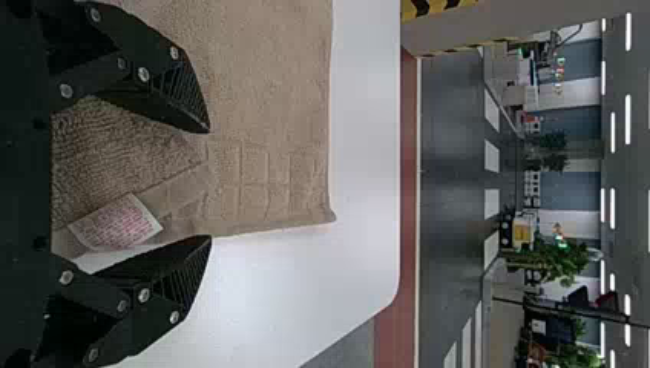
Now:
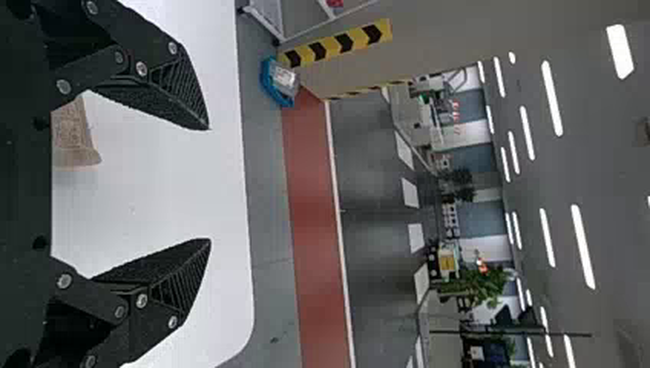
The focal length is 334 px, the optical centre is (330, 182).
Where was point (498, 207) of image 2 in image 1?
[594, 180]
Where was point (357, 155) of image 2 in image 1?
[443, 115]
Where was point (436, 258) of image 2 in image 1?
[510, 226]
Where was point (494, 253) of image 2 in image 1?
[578, 230]
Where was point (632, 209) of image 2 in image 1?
out of view
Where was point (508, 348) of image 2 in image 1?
[576, 329]
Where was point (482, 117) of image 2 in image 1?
[593, 75]
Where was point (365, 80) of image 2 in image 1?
[466, 37]
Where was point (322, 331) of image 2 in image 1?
hidden
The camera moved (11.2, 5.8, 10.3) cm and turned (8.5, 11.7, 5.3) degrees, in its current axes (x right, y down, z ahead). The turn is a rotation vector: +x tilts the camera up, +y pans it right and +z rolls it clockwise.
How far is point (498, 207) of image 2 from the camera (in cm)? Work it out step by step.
Same point in image 1: (594, 180)
Lens distortion: small
Without the rotation = (594, 180) rotated by (-8.5, -11.7, -5.3) degrees = (499, 208)
Disparity in x = 499 - 498 = 1 px, too small to triangulate
Estimated depth ≈ 1292.1 cm
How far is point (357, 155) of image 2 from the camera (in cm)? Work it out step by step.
Same point in image 1: (443, 115)
Lens distortion: small
Without the rotation = (443, 115) rotated by (-8.5, -11.7, -5.3) degrees = (366, 161)
Disparity in x = 366 - 357 = 9 px, too small to triangulate
Estimated depth ≈ 393.7 cm
